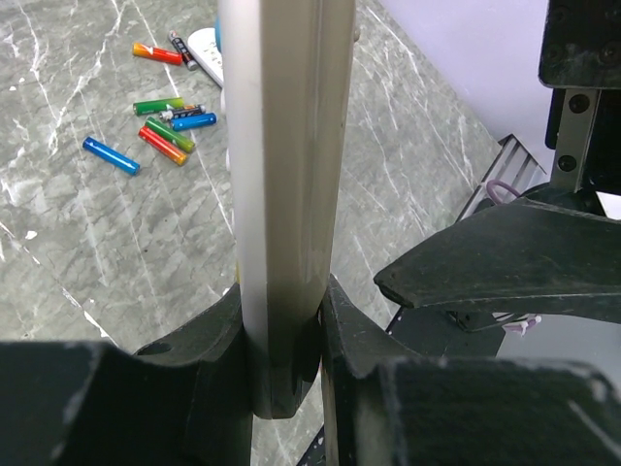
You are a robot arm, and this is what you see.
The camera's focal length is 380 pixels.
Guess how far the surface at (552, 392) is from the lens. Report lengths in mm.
It's roughly 34 mm from the lens.

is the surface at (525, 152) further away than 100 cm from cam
no

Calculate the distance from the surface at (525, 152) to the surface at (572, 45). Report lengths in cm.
Approximately 61.4 cm.

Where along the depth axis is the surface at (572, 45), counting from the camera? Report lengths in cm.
About 11.7 cm.

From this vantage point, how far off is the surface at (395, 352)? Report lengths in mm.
Its depth is about 76 mm.

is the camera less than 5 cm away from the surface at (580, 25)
no

